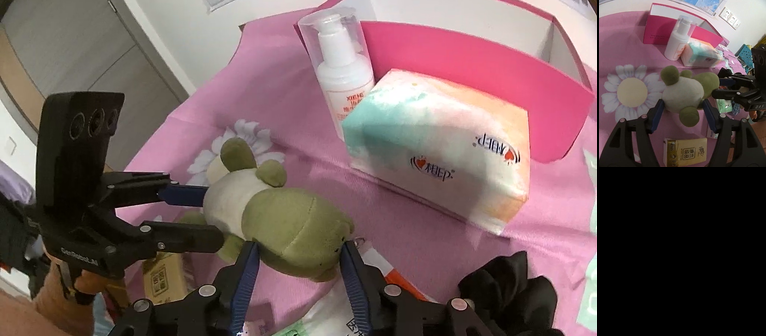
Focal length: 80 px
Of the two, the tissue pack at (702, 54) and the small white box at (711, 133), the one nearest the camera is the small white box.
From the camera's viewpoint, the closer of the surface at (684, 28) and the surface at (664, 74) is the surface at (664, 74).
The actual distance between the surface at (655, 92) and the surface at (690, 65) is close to 11.3 cm.
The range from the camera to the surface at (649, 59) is 17.3 cm.
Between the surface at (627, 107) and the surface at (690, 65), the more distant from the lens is the surface at (690, 65).
